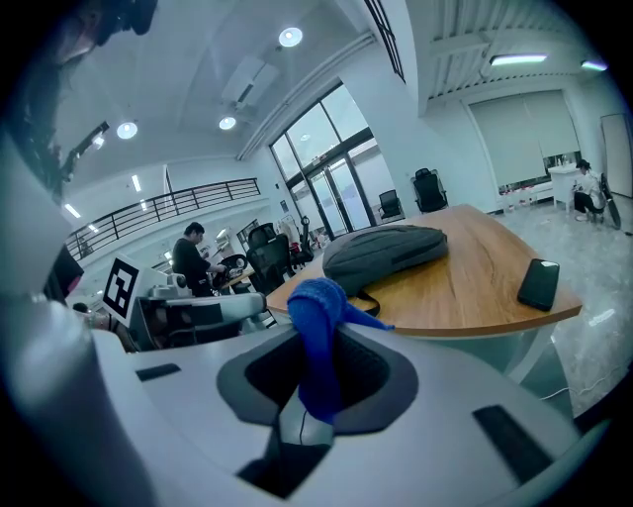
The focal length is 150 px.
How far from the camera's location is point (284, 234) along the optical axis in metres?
1.554

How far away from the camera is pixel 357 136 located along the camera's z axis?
3.468 meters

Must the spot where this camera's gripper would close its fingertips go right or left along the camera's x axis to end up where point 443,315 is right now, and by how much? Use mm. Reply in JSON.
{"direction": "right", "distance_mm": 258}

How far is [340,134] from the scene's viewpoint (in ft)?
12.172

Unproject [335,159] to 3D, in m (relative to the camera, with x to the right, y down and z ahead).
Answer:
(0.553, -2.713, 4.148)

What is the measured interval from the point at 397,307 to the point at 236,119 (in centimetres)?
627.3

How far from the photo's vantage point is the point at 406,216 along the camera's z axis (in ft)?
11.264

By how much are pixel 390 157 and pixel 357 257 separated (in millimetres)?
3887

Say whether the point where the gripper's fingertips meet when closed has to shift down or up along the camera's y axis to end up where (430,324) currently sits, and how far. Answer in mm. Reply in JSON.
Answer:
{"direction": "down", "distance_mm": 94}

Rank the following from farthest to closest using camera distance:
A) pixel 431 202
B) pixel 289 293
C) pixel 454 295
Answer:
pixel 431 202 → pixel 289 293 → pixel 454 295

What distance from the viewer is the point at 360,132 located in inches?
132.84

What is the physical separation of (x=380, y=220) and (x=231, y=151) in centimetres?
633.4

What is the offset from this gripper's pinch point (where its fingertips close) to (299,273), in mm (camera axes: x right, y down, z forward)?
(-103, 95, 772)

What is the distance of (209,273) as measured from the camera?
1.696 metres

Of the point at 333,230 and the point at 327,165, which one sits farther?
the point at 333,230

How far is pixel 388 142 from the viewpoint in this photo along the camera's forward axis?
9.730 ft

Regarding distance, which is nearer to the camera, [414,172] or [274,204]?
[414,172]

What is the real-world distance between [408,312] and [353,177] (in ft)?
14.649

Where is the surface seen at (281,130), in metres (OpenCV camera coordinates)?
(-1.334, -4.369, 4.575)

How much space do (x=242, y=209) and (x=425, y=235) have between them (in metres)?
5.915

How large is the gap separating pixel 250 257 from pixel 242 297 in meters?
1.159

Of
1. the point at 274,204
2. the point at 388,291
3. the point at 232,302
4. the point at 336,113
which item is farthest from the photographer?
the point at 274,204

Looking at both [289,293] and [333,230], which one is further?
[333,230]

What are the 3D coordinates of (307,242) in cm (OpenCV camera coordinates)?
(-19.3, -12.5, 272.3)

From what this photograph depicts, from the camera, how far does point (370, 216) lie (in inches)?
167.08

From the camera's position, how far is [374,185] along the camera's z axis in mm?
3865

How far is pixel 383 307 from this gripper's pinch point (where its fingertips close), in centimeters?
30.7
